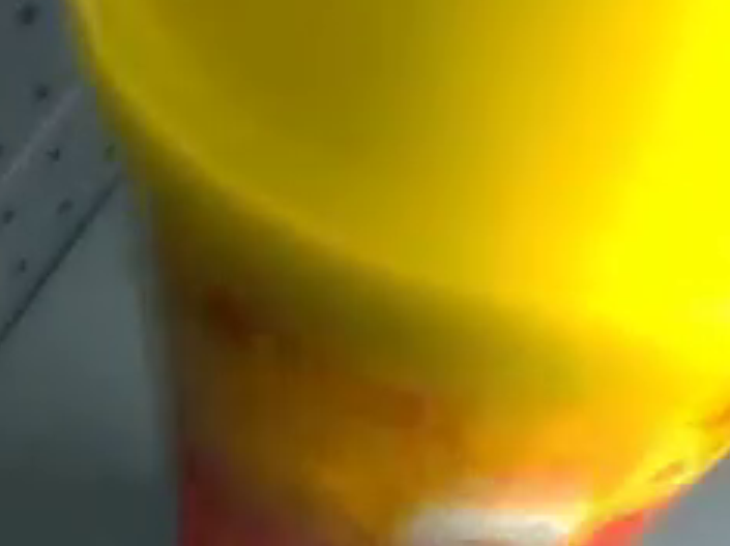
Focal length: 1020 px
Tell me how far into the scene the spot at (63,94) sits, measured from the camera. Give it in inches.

11.0 in.

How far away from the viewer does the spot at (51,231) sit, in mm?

297 mm.

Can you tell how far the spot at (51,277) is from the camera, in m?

0.302 m.

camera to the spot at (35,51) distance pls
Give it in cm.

25.9 cm.

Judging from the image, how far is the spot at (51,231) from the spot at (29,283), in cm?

1.7 cm.

